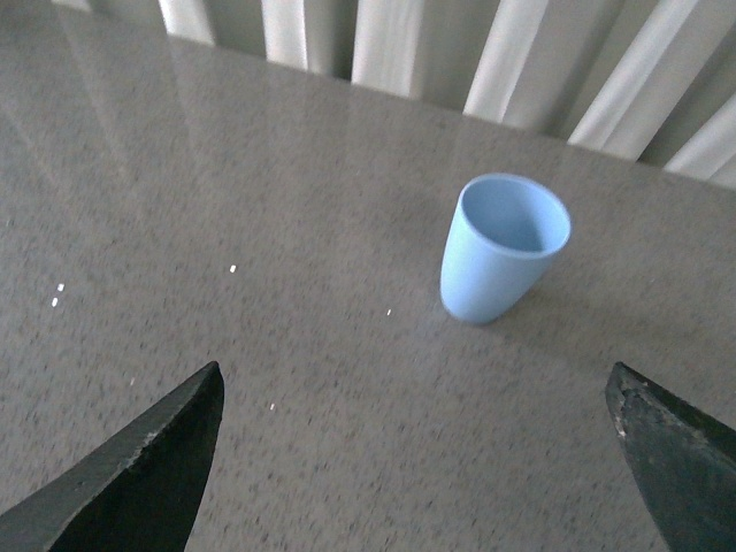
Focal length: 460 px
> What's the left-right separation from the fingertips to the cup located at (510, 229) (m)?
0.103 to the right
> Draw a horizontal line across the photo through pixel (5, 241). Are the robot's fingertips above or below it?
below
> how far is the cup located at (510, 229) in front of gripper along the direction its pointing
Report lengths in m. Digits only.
0.255
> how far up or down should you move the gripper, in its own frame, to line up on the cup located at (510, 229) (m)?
0.074 down
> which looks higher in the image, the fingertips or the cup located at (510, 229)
the cup located at (510, 229)
